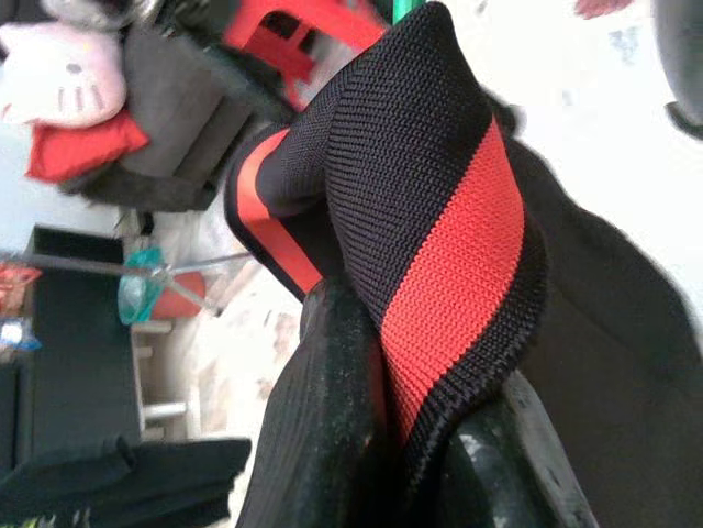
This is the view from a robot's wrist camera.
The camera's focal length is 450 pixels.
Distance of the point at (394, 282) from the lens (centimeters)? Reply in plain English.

Measured from the camera, the point at (394, 282) is 6.1 centimeters away.

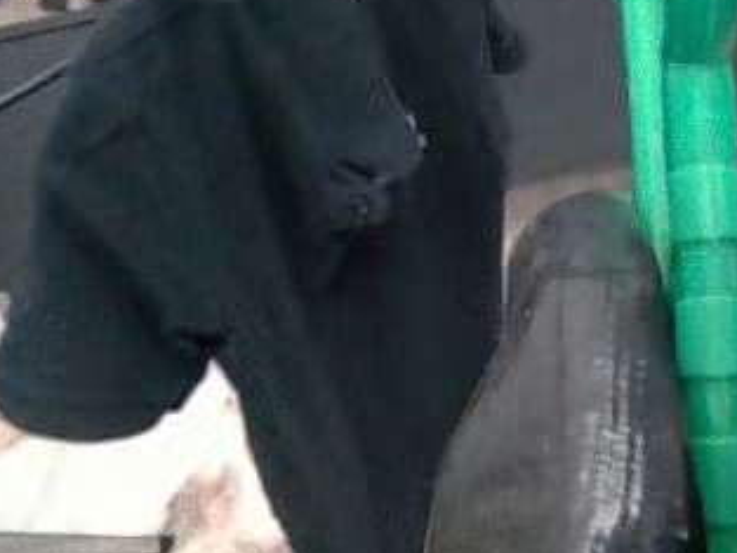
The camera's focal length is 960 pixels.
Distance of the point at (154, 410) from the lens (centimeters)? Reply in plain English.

Measured from the camera, the point at (154, 410) is 53.3 centimeters away.

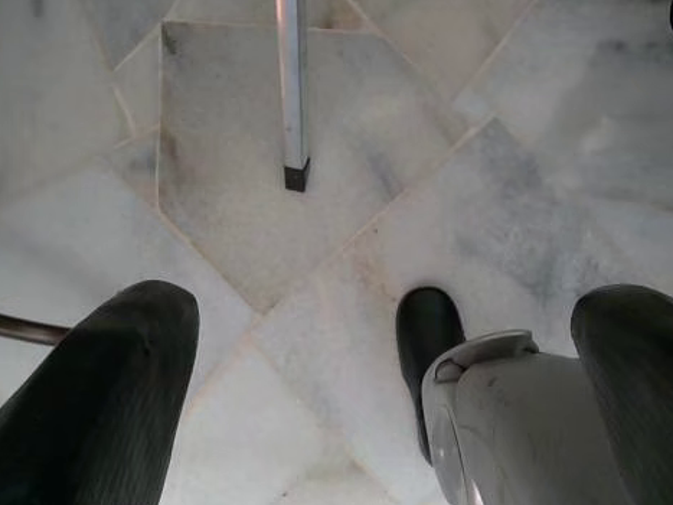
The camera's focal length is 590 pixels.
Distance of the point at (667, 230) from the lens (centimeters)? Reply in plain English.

Measured from the camera, the point at (667, 230) is 59.8 centimeters away.

